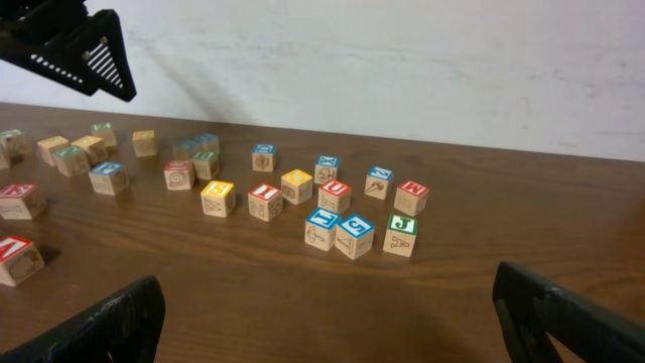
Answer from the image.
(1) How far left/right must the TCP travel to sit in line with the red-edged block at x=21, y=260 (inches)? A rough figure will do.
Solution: 11 in to the left
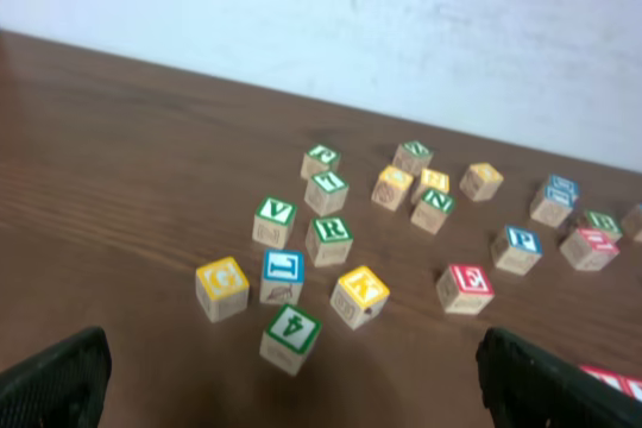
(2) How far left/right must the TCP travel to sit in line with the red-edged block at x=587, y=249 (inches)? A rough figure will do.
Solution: 11 in to the right
